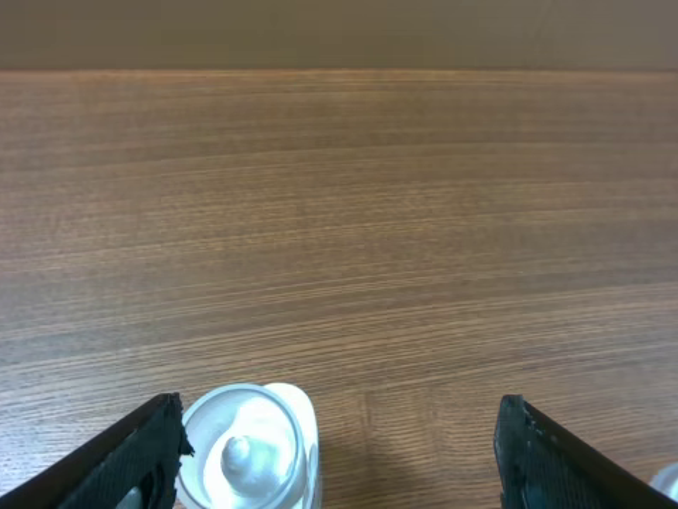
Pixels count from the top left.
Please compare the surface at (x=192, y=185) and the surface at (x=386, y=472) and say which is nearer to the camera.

The surface at (x=386, y=472).

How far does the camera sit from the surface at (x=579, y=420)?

Around 10 in.

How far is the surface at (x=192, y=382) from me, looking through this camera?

Around 10 in.

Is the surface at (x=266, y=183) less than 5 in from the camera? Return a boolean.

False

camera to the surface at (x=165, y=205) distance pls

Around 12 in.

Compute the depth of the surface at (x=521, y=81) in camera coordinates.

Around 17 in.

